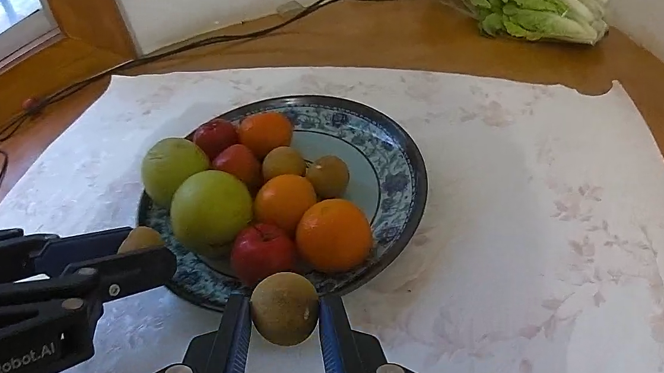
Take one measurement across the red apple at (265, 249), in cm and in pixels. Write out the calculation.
Physical span ≈ 3.0 cm
Opposite edges: (231, 264), (290, 239)
Span in the image = √((290 - 231)² + (264 - 239)²) = 64 px
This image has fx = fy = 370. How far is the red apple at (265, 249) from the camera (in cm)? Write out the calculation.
Depth = focal length · physical span / span in the image = 370 · 3.0 / 64 = 17.3 cm
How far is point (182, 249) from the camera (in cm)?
20.7
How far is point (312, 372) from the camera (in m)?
0.155
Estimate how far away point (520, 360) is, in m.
0.133
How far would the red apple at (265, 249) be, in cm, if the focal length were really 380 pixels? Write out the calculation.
Depth = focal length · physical span / span in the image = 380 · 3.0 / 64 = 17.8 cm
